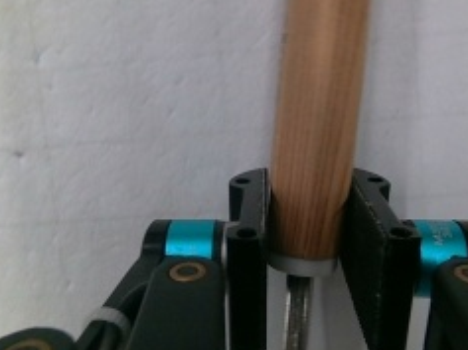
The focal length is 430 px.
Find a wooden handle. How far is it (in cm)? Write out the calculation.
Location: (324, 42)
Opposite edges: (279, 98), (358, 106)
Size in pixels = √((358 - 279)² + (106 - 98)²) = 79 px
True size ≈ 1.5 cm
Depth = focal length × true size / size in pixels = 430 × 1.5 / 79 = 8.2 cm
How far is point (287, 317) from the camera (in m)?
0.093
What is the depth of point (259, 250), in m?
0.070
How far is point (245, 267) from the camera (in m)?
0.070
